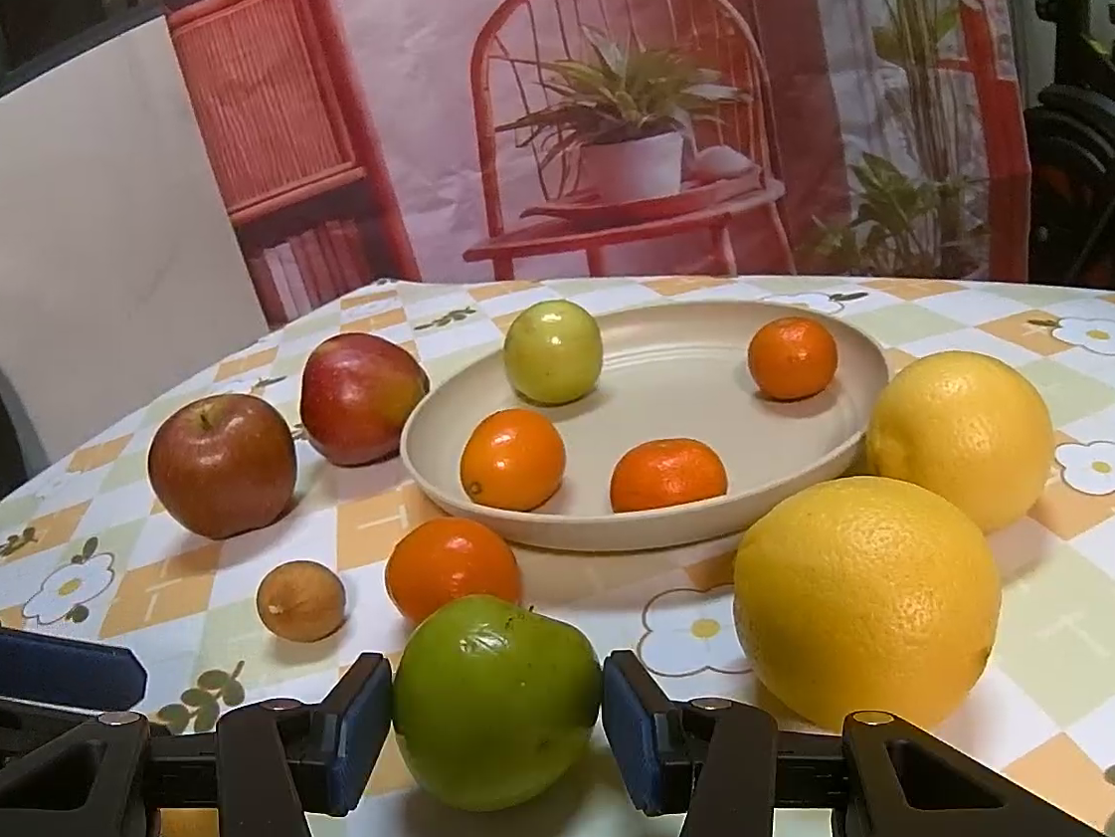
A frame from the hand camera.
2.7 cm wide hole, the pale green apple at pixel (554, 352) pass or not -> no
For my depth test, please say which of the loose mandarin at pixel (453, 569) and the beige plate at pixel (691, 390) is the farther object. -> the beige plate
